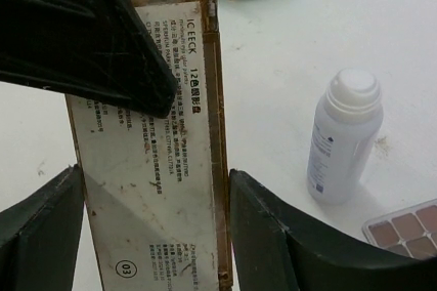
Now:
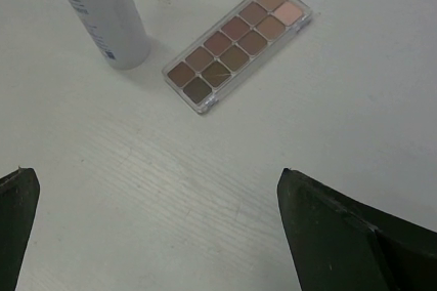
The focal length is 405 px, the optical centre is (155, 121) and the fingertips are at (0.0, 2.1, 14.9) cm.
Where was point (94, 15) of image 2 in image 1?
[332, 160]
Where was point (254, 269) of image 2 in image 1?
out of view
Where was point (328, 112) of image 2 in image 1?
out of view
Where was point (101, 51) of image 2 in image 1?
[311, 181]
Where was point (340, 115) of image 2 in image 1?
out of view
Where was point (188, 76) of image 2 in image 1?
[391, 239]
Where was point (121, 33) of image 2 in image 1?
[342, 177]
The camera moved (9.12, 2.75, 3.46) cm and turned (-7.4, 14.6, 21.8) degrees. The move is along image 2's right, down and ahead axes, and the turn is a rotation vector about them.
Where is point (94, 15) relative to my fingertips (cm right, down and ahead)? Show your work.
In image 1: (332, 160)
Lens distortion: small
With the camera's turn undone = (332, 160) rotated by (7.4, -14.6, -21.8) degrees = (214, 62)
Shift in x = 214 − 94 = 120 px
Pixels from centre = 214 − 155 = 59 px
Depth = (focal length × move right − pixels from centre × move ahead) ÷ shift = (405 × 9.12 − 59 × 3.46) ÷ 120 = (3693.6 − 204.14) ÷ 120 = 3489.46 ÷ 120 = 29.1 cm
Right of the camera = (x − centre x) × depth ÷ focal length = (94 − 155) × 29.1 ÷ 405 = -4.4 cm
Down from the camera = (y − centre y) × depth ÷ focal length = (15 − 121) × 29.1 ÷ 405 = -7.6 cm
Offset = (right, down, depth) − fingertips = (-4.4, -7.6, 29.1) − (0.0, 2.1, 14.9) = (-4.4, -9.7, 14.2) cm
Between the fingers? no
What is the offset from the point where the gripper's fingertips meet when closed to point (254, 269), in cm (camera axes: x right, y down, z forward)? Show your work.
In image 1: out of view, so can't triangulate
Depth by eye ≈ 28.3 cm
Right of the camera ≈ 7.0 cm
Down from the camera ≈ 10.5 cm
Offset = (right, down, depth) − fingertips = (7.0, 10.5, 28.3) − (0.0, 2.1, 14.9) = (7.0, 8.4, 13.4) cm
Between the fingers? no
